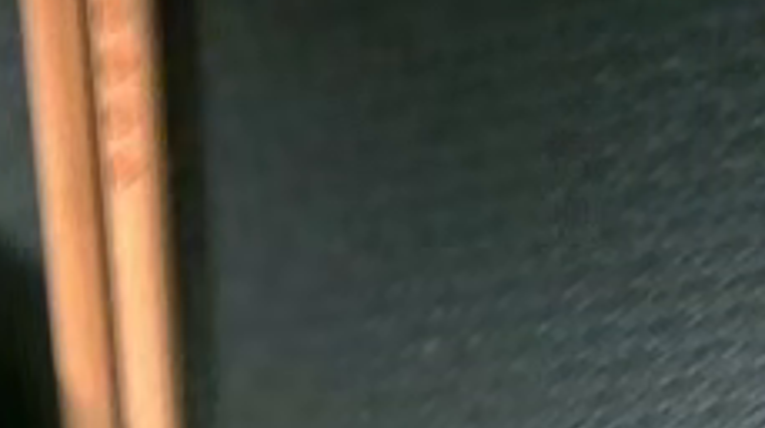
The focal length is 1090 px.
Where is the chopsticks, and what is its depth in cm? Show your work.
Location: (88, 108)
Opposite edges: (40, 211), (170, 201)
Span in pixels = √((170 - 40)² + (211 - 201)²) = 130 px
True span ≈ 2.0 cm
Depth = focal length · true span / span in pixels = 1090 · 2.0 / 130 = 16.8 cm
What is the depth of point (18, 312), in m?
0.168
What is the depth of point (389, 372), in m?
0.159
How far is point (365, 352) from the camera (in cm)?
15.9
